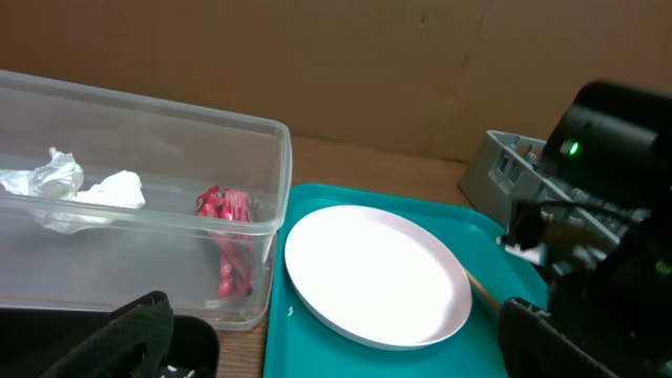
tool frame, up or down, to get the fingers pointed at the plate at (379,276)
Move the gripper down.
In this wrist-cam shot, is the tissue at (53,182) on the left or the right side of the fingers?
Left, I think.
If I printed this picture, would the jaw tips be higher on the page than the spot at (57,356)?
Yes.
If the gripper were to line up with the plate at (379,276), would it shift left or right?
Pretty sure it's right.
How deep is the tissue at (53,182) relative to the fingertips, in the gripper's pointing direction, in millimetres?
160 mm more.
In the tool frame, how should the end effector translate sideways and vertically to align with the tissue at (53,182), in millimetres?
Move 214 mm left and 34 mm down.
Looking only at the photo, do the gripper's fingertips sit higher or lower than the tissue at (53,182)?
In the photo, the gripper's fingertips appear lower than the tissue at (53,182).
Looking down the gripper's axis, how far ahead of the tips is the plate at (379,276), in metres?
Something like 0.199 m.
